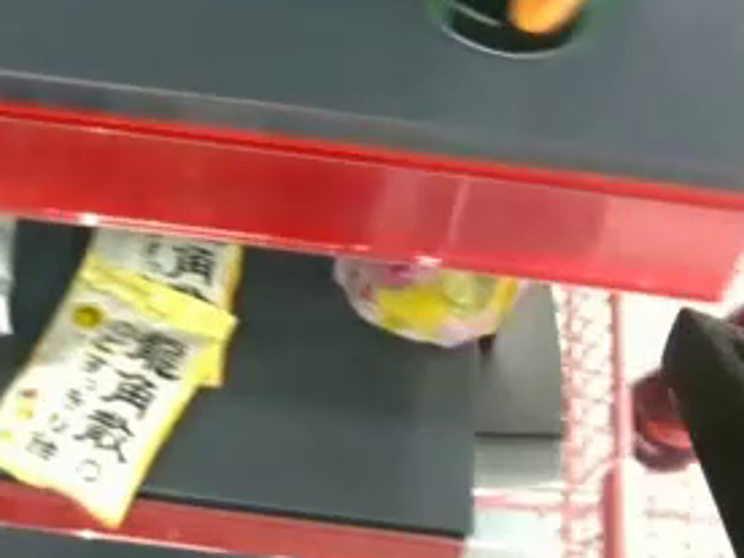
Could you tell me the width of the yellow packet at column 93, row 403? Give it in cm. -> That'd be about 12.1 centimetres.
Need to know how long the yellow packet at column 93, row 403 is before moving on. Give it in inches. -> I make the yellow packet at column 93, row 403 about 7.2 inches.
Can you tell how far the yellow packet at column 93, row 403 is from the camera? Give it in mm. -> Approximately 662 millimetres.
